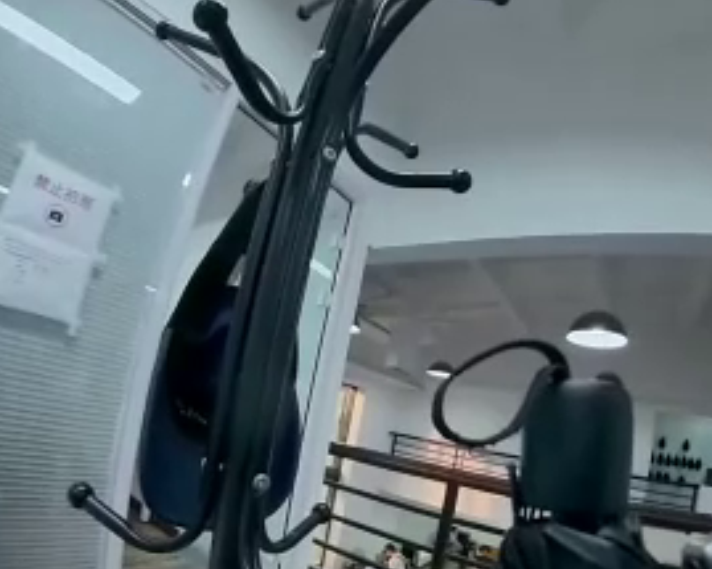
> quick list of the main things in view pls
hooked stand, dark blue bag, glass partition, paper signs, railing, pendant lamps, dark object with a loop strap
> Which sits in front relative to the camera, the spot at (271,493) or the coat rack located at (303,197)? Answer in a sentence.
I'd say the spot at (271,493).
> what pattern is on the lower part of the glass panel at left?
thin horizontal stripes
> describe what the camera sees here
A tilted indoor view of a dark stand with curved, ball-tipped hooks and a dark blue bag behind it, next to a glass partition, with a railing and pendant lamps in the background.
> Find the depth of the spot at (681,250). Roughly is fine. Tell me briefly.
1.5 m.
